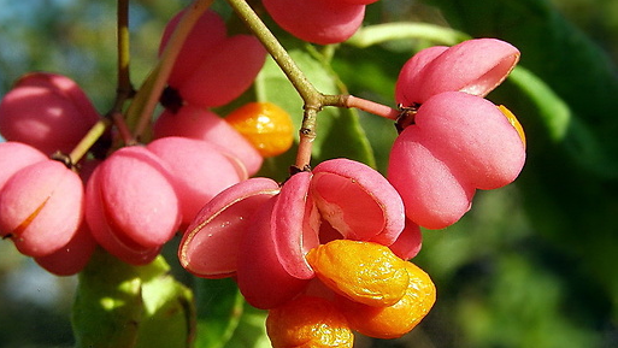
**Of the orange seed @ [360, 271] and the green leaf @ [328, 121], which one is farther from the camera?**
Farther: the green leaf

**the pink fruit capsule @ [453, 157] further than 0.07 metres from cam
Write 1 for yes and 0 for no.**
1

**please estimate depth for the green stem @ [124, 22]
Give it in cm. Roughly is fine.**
Maybe 10 centimetres.

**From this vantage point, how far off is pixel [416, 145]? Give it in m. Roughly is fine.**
I'd estimate 0.09 metres.

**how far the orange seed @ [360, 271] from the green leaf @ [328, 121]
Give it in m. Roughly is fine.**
It comes to 0.03 metres.

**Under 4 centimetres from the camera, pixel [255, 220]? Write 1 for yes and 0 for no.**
0

